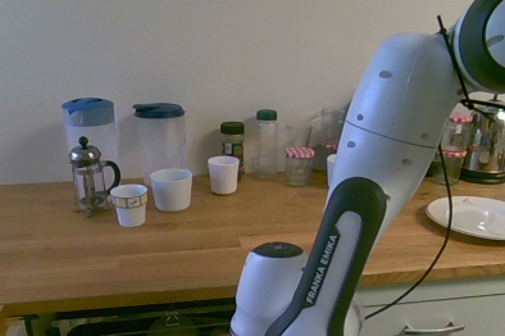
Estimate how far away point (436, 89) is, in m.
0.56
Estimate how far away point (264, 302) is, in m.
0.68
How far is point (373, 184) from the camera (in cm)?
56.6
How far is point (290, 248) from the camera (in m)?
0.70
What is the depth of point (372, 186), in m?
0.56
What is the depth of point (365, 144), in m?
0.58
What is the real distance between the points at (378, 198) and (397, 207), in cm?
3.0
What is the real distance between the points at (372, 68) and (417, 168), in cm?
12.4
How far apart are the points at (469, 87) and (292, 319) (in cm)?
32.4
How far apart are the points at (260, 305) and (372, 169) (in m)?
0.23
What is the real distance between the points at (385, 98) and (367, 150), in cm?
5.9
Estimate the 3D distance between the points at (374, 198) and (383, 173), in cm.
3.3
